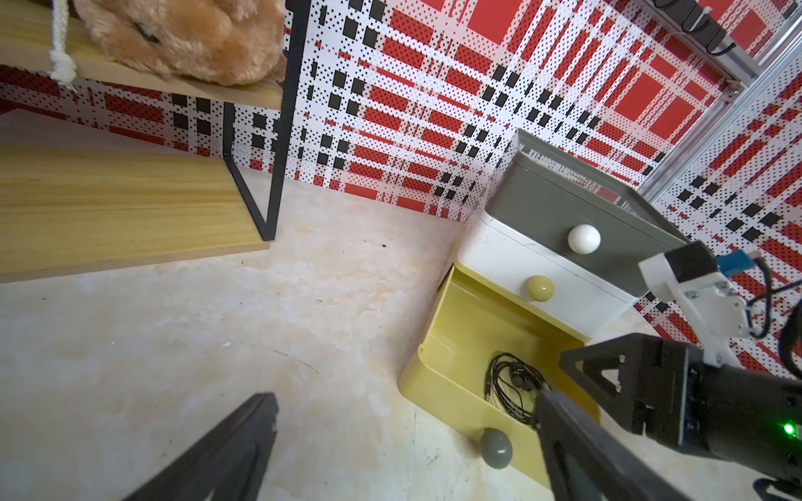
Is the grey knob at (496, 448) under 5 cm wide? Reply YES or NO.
YES
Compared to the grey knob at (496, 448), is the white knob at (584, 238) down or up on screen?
up
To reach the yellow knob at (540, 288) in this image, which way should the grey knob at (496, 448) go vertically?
up
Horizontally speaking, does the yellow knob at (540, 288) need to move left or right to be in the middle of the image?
left
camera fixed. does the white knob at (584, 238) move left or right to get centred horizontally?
left
